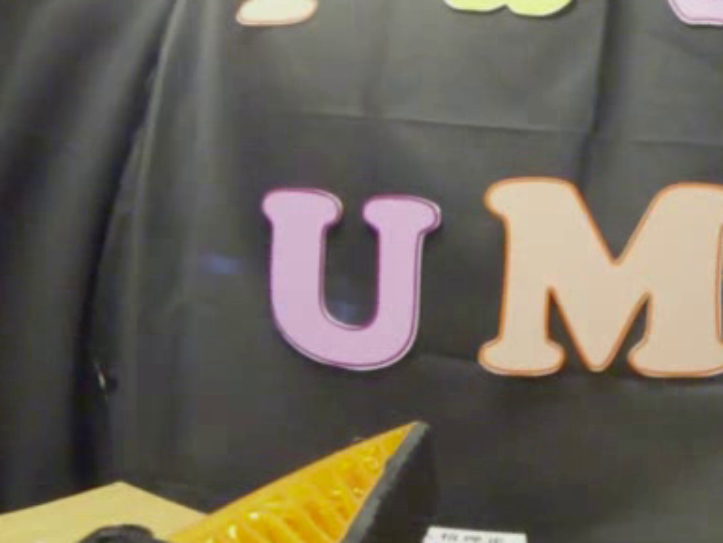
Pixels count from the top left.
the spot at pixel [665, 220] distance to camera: 78 cm.
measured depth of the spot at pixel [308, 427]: 99 cm.
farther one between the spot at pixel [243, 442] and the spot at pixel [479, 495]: The spot at pixel [243, 442].
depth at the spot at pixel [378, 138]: 98 cm.
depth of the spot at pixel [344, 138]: 101 cm.
